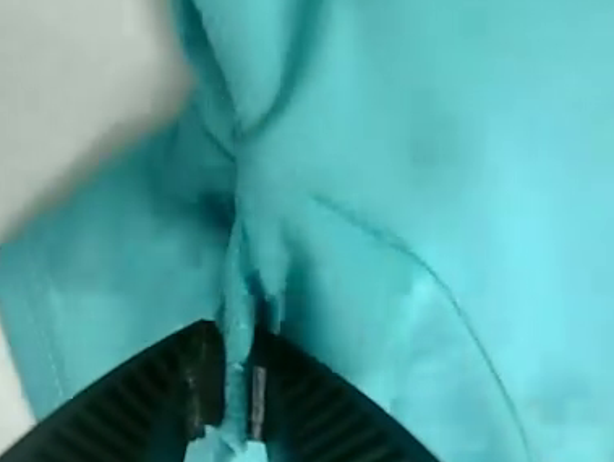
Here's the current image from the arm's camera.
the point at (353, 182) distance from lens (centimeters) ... 12.3
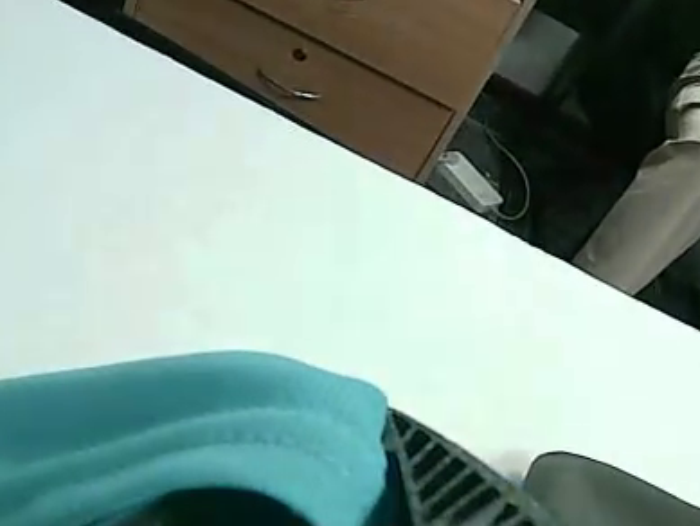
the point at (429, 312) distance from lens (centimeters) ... 39.6
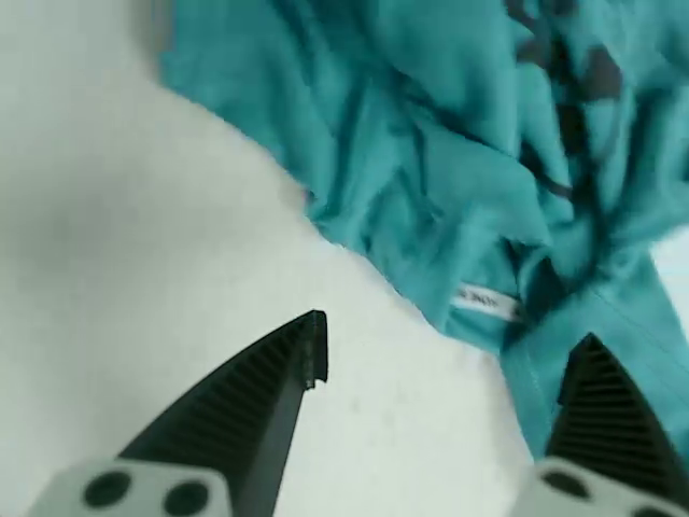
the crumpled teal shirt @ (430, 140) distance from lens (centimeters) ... 18.8
